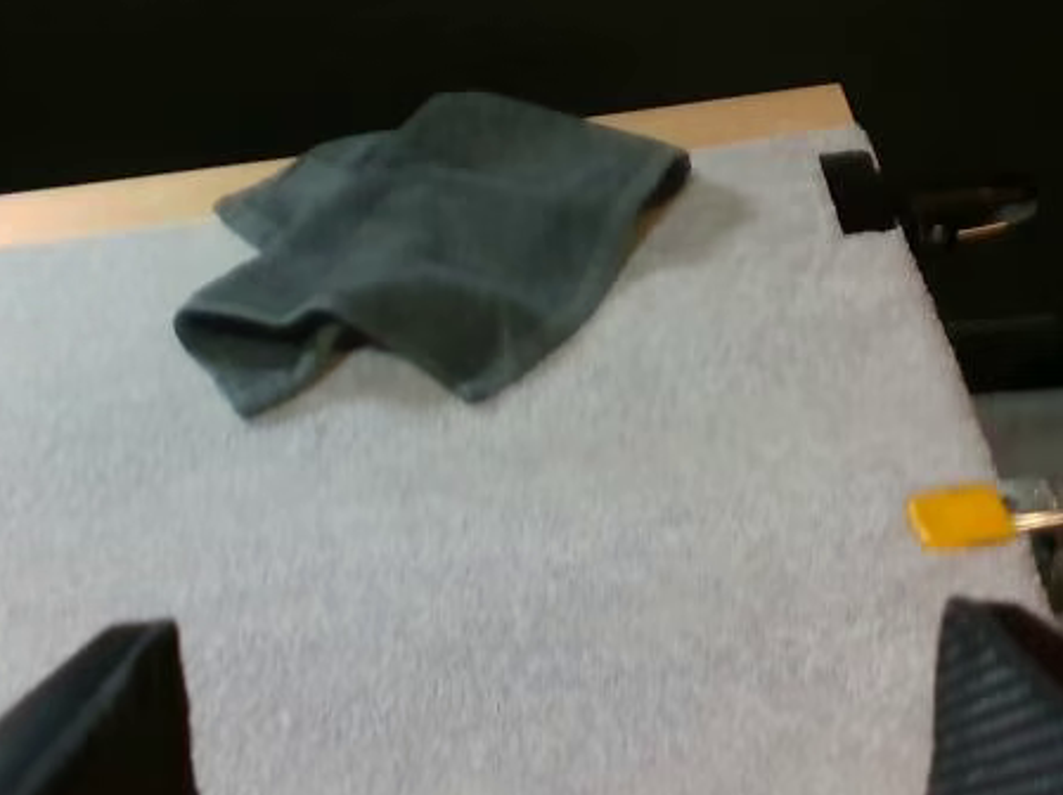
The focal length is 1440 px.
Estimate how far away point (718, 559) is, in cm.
55.8
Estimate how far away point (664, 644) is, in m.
0.53
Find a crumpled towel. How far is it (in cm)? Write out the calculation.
Pixel: (446, 237)
Edge pixels: (195, 361), (683, 152)
Span in pixels = sqrt((683 - 195)^2 + (361 - 152)^2) = 531 px
Real span: about 26.2 cm
Depth = focal length * real span / span in pixels = 1440 * 26.2 / 531 = 71.1 cm
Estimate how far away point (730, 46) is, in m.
1.25
